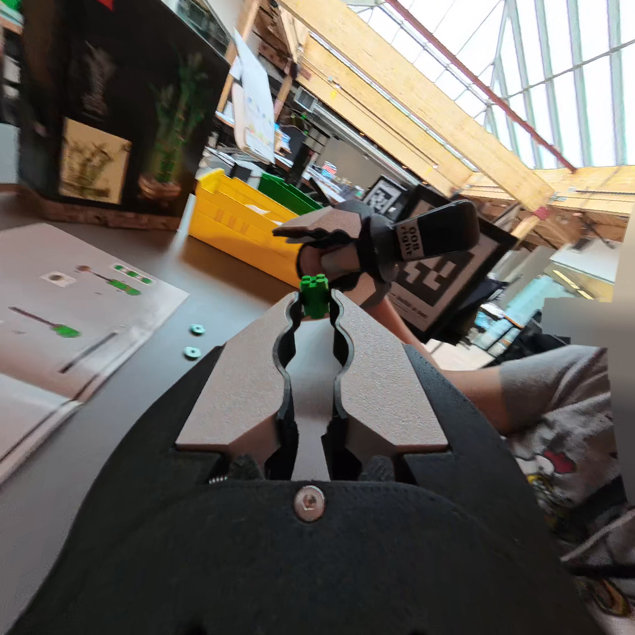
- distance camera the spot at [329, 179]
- Roughly 457.1 cm.
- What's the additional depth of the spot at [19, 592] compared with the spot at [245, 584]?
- I'd say 8.2 cm.
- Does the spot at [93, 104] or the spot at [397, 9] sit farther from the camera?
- It would be the spot at [397, 9].
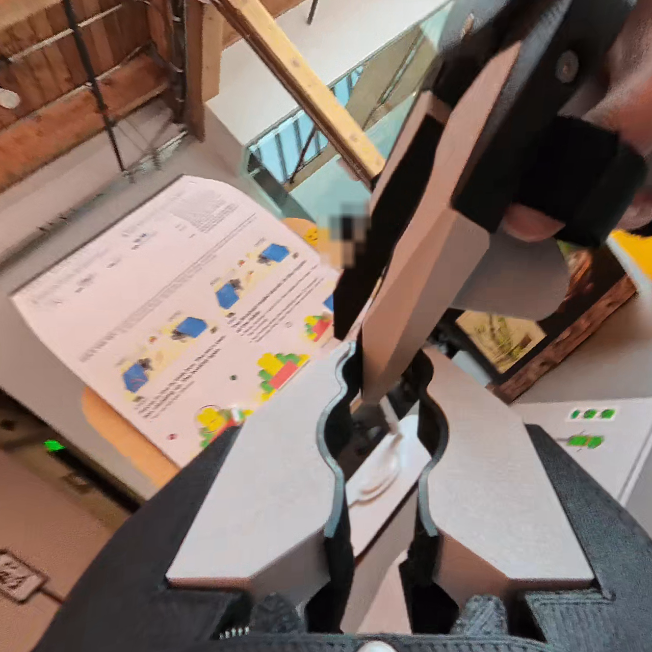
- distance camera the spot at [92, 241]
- Roughly 64.1 cm.
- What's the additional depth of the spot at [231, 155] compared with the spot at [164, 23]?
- I'd say 81.8 cm.
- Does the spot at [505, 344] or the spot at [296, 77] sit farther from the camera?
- It would be the spot at [296, 77].
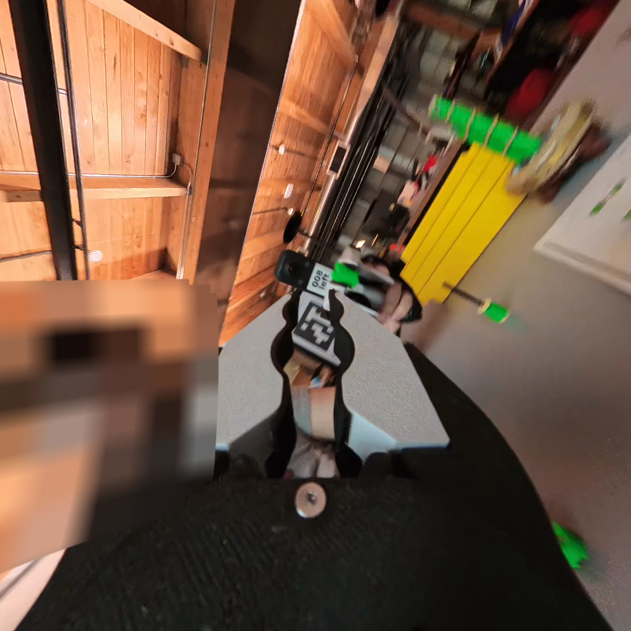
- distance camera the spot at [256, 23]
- Roughly 234.9 cm.
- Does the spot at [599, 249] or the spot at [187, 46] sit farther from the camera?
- It would be the spot at [187, 46].
